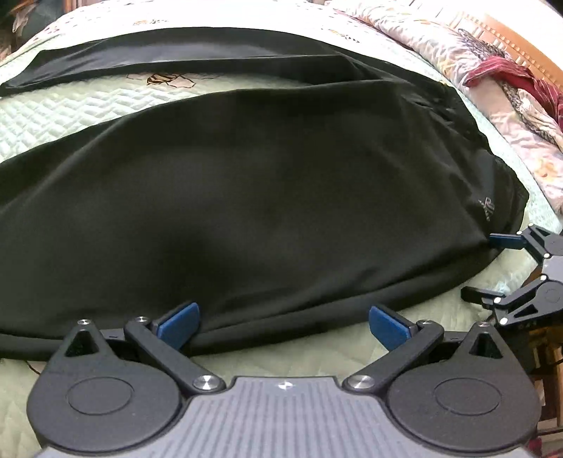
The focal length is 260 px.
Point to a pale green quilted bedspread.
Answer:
(70, 116)

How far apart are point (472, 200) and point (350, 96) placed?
0.217m

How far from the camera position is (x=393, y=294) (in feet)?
0.620

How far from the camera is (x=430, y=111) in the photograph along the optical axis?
36.4 cm

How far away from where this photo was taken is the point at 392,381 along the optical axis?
0.062 meters

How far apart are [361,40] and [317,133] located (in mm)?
724

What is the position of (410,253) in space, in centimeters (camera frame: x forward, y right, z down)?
(21.6, 11.0, 1.1)

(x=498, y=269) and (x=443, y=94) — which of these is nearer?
(x=498, y=269)

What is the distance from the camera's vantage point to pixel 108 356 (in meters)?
0.063

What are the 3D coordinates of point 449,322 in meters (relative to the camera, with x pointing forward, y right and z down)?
(0.209, 0.157, 0.079)

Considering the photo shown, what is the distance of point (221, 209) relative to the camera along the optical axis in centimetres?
18.3

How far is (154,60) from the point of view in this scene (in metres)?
0.283

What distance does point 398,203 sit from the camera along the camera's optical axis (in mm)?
242

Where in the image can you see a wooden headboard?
(527, 45)

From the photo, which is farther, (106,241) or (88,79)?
(88,79)

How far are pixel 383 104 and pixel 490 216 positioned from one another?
8.85 inches

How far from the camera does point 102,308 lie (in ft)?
0.423

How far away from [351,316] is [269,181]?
120 millimetres

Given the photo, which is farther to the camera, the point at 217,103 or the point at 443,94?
the point at 443,94

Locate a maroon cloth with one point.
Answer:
(510, 70)
